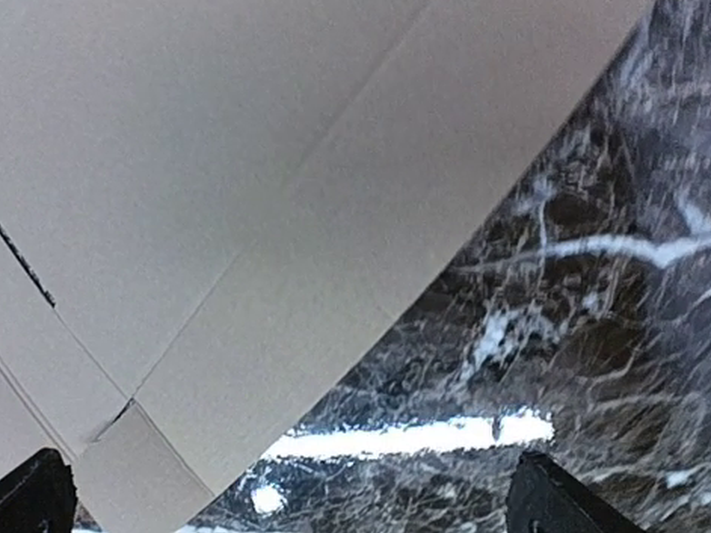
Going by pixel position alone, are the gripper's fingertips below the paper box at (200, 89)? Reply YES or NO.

YES

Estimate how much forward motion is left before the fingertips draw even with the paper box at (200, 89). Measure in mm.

139 millimeters

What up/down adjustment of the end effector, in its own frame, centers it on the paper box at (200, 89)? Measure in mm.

51 millimeters up

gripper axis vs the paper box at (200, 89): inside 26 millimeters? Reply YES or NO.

NO

